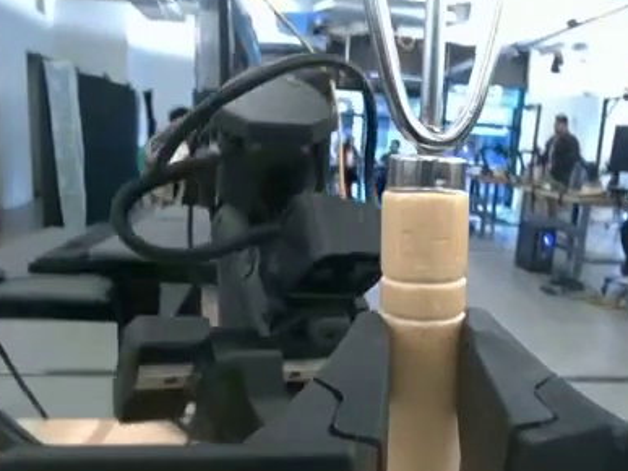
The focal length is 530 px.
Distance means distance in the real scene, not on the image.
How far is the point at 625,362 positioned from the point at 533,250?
81.71 inches

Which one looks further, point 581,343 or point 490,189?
point 490,189

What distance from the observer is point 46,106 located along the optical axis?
508.8 centimetres

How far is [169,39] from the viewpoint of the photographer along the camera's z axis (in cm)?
555.7

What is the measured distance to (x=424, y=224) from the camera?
9.7cm

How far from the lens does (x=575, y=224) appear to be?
464.7cm

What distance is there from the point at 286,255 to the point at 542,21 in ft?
17.412

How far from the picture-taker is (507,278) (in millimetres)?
4747

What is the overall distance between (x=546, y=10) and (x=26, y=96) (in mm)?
5136

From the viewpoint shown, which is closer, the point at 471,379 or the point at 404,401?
the point at 471,379

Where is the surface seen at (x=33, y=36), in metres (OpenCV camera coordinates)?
(-2.800, -1.997, 5.552)

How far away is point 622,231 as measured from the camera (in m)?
4.315

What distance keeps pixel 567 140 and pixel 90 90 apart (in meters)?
4.689

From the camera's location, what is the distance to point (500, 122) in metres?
5.573

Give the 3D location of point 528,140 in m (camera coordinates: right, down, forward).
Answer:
(2.283, -1.009, 5.420)

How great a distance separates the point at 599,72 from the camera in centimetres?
516.4

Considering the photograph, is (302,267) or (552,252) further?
(552,252)

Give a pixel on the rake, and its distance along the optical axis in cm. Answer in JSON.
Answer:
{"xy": [424, 275], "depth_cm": 9.6}
